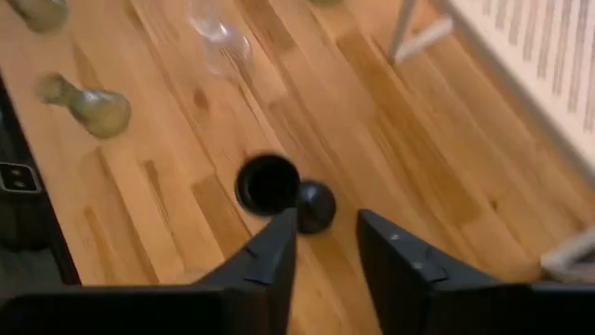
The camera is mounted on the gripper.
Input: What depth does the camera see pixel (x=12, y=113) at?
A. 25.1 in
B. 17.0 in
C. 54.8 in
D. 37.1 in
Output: B.
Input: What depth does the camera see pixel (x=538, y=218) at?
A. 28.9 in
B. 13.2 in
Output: B.
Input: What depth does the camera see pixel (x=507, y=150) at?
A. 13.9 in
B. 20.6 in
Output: A.
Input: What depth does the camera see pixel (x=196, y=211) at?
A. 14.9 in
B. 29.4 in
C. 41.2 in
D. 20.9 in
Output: A.
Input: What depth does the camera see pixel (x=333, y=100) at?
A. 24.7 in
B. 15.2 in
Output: B.
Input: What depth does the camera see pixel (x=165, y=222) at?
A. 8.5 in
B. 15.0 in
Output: B.
